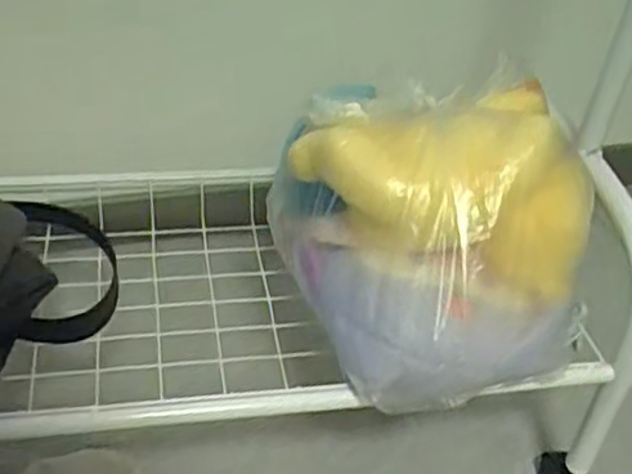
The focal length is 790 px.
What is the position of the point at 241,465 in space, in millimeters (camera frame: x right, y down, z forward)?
(-71, 216, 746)

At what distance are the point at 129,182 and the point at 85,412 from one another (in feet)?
1.01

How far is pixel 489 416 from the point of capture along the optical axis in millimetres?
807

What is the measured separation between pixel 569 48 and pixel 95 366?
2.331ft

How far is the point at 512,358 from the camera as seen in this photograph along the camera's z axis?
57.2 centimetres

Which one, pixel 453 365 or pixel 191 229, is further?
pixel 191 229

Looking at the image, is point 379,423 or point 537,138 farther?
point 379,423

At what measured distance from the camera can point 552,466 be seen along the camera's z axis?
736 mm

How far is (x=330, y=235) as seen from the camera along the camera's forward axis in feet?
1.93

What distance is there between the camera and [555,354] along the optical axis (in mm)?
589

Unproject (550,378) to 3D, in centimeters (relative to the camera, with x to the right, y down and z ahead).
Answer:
(18.3, 11.0, 62.0)

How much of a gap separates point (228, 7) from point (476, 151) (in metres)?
0.25

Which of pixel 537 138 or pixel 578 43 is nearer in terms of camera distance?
pixel 537 138

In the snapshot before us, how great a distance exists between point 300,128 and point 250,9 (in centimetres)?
13.8

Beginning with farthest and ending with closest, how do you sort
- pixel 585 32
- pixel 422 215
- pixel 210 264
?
pixel 585 32 → pixel 210 264 → pixel 422 215

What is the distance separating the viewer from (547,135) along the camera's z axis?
1.904 ft

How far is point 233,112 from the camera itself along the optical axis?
89.2 cm

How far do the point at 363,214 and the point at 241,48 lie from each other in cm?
27.4

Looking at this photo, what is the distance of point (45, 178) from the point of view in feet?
2.55

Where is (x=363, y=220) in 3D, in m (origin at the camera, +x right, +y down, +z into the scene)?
(0.034, -0.012, 0.572)

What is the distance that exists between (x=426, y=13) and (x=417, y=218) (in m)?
0.42

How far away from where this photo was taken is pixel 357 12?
0.80 metres

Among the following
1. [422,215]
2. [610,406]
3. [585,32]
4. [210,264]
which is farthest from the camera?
[585,32]
